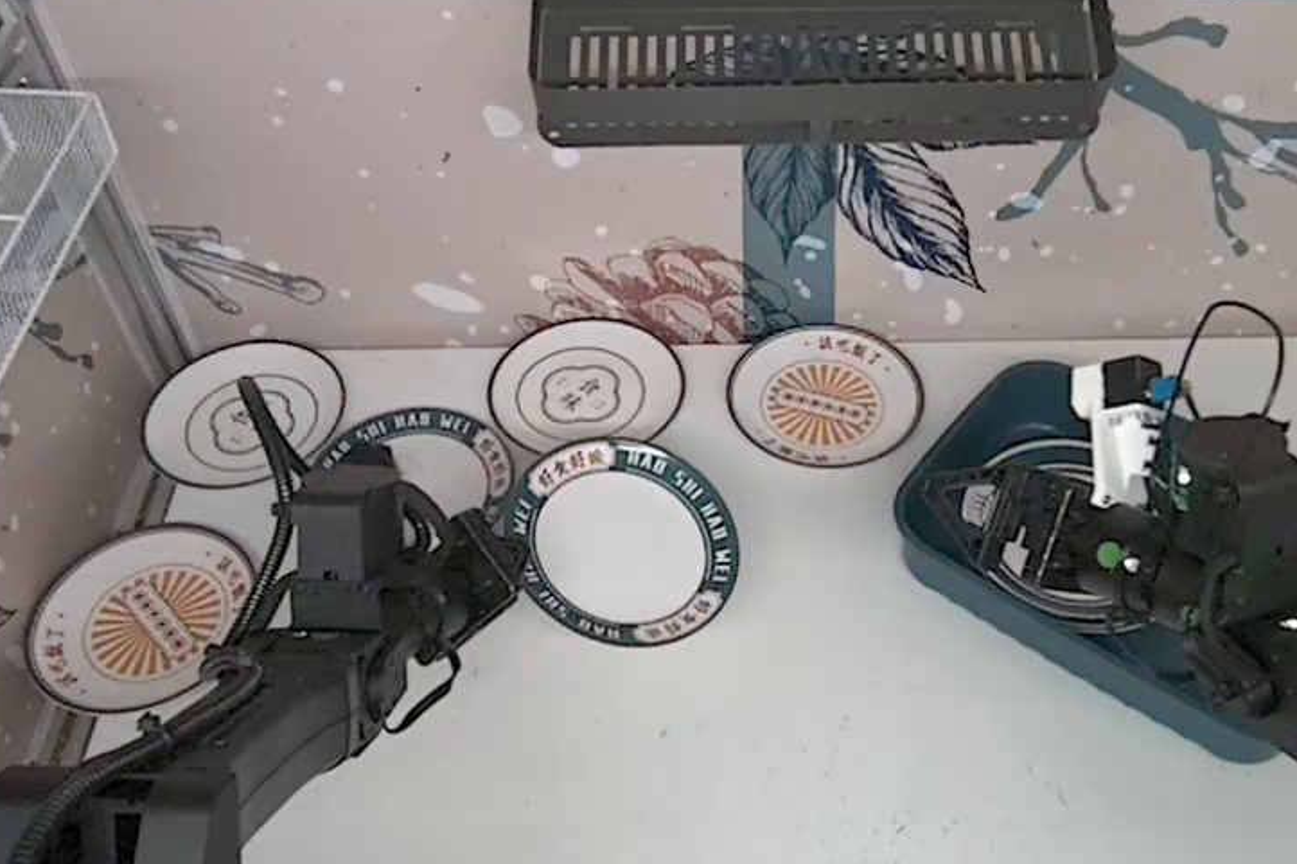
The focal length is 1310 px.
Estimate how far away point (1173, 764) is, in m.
0.96
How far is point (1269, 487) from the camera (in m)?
0.65
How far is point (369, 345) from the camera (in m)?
1.26
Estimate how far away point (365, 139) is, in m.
1.08
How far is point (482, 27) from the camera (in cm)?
101.7
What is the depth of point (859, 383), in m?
1.20
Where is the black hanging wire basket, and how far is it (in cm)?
(624, 49), 95.3 cm
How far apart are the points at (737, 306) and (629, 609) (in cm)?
38.4
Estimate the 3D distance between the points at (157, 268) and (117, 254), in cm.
5.3
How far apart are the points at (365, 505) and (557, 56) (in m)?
0.39
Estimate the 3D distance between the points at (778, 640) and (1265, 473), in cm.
45.4
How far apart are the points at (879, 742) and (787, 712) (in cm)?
7.2
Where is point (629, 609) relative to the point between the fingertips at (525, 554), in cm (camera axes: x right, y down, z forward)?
7.5, 4.2, 1.2
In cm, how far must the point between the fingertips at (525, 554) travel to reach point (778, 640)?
21.3
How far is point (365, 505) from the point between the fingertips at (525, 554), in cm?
22.3
